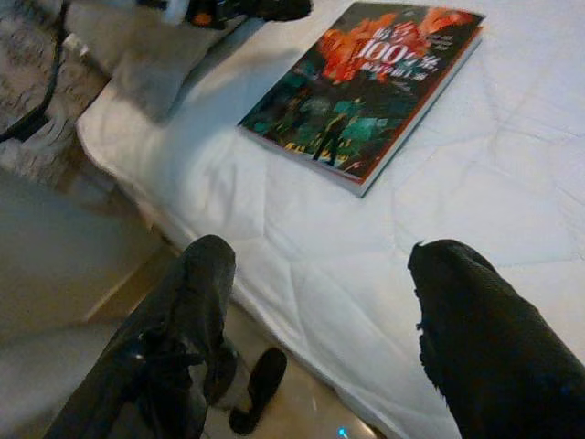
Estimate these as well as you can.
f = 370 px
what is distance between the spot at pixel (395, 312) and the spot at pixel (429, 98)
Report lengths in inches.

About 6.7 inches, straight-line.

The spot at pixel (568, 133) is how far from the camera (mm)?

It's roughly 256 millimeters from the lens.

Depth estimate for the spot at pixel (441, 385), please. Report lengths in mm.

Roughly 83 millimeters from the viewpoint.

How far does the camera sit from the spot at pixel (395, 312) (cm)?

The depth is 24.1 centimeters.

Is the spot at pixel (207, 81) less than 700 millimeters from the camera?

yes

